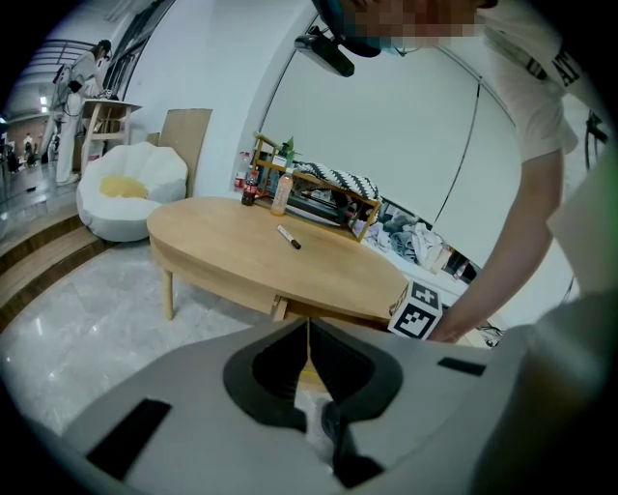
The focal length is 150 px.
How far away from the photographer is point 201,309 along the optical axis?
1.898ft

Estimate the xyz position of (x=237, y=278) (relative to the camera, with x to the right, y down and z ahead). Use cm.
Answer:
(-15.2, 6.4, 28.2)

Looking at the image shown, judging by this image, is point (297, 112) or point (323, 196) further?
point (323, 196)

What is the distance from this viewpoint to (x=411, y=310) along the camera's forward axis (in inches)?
7.38

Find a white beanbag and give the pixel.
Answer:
[130, 189]

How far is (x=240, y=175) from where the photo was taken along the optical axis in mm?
1019

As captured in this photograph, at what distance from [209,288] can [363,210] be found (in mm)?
947

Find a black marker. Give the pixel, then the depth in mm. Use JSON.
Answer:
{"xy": [289, 238], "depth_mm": 487}

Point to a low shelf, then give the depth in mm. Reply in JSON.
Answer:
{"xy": [323, 201], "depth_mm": 1494}

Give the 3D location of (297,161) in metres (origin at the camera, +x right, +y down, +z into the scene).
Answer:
(-0.094, -0.679, 1.048)

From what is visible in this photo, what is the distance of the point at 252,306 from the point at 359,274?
339mm

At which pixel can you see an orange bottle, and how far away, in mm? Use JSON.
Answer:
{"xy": [283, 192], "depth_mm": 627}

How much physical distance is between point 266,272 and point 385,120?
138.9cm

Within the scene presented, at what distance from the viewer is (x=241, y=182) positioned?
40.72 inches

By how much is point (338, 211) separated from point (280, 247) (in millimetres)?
1014

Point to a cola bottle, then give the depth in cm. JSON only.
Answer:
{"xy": [252, 190], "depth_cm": 63.0}

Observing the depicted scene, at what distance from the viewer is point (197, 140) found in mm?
853

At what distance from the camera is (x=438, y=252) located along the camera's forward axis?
1050mm

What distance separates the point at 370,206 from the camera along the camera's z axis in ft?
2.588

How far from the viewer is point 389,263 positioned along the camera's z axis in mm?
669

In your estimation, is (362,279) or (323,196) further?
(323,196)

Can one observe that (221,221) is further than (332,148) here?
No
